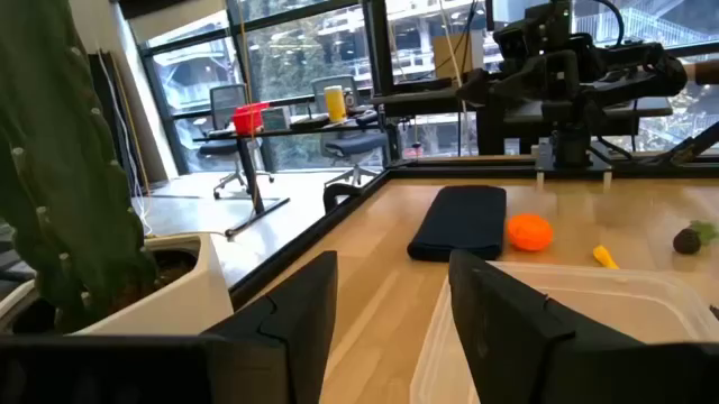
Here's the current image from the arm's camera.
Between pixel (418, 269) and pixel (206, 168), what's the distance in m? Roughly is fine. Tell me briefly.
Close to 4.3 meters.
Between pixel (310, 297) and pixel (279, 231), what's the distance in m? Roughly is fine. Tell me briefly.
Close to 2.8 meters.
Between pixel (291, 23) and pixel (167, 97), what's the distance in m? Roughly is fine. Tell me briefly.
Close to 1.8 meters.
